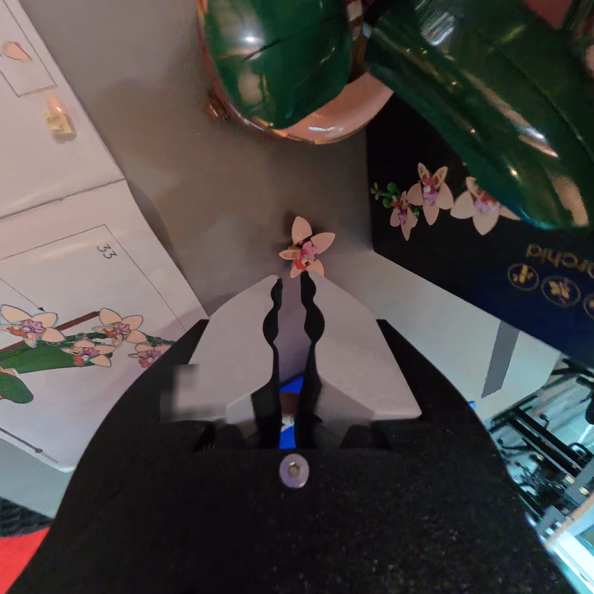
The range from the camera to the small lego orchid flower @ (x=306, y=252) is 7.4 in.
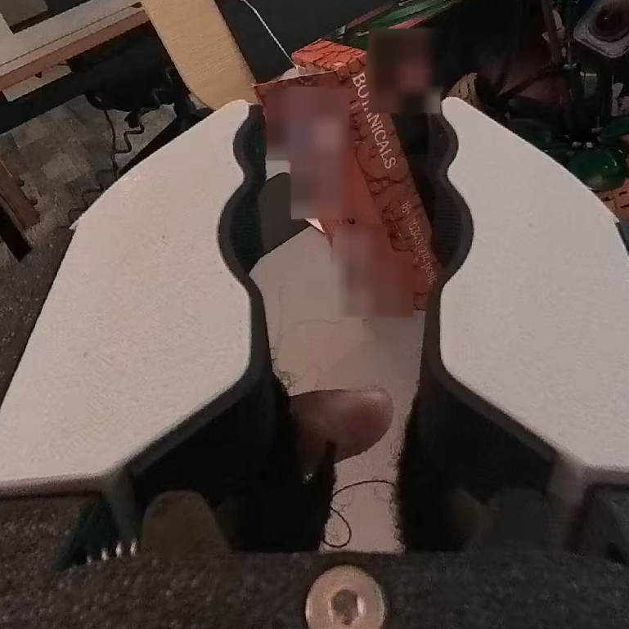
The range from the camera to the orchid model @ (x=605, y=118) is 15.7 in.
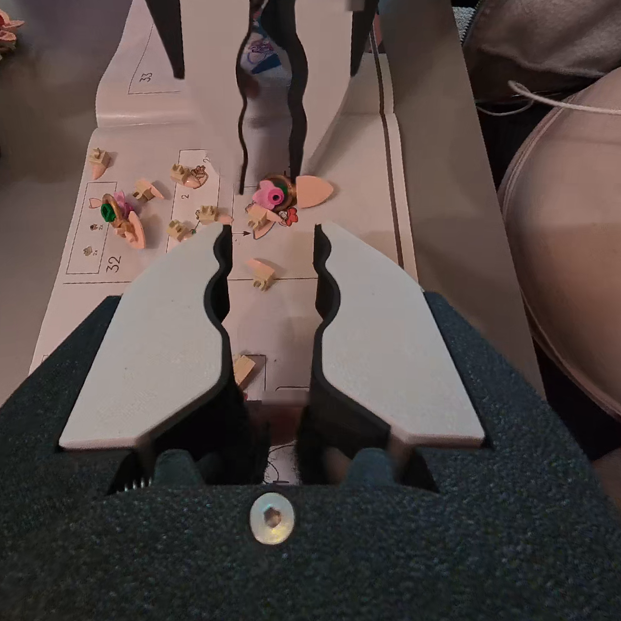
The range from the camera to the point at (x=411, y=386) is 3.0 in.
